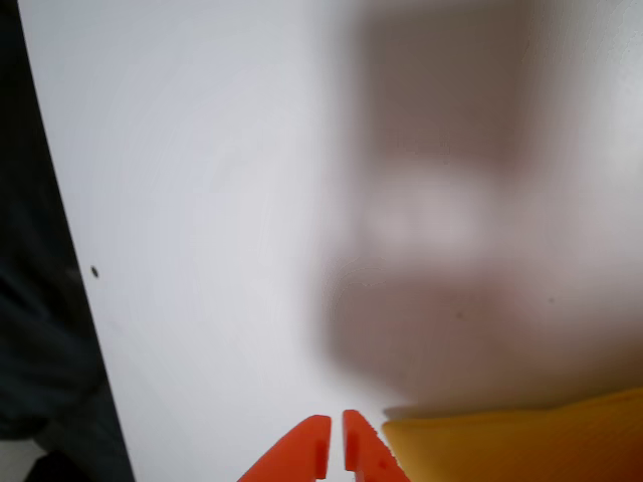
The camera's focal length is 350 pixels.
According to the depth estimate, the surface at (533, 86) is 74 mm from the camera.
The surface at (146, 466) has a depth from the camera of 293 mm.
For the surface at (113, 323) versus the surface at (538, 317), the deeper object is the surface at (113, 323).
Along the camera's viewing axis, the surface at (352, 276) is 115 mm out.
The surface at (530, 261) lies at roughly 86 mm from the camera.
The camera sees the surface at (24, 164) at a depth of 265 mm.
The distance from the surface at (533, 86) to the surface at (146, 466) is 363 mm.
